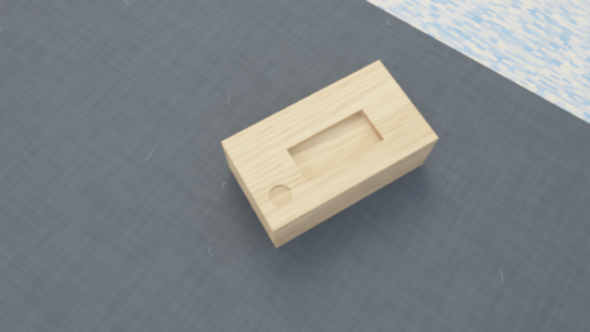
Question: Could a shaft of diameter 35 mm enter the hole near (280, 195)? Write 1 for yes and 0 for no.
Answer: 0

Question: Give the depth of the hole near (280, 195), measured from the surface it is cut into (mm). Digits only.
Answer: 4

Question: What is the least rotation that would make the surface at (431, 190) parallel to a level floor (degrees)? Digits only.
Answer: 0

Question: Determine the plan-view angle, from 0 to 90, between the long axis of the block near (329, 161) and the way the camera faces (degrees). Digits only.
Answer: 60

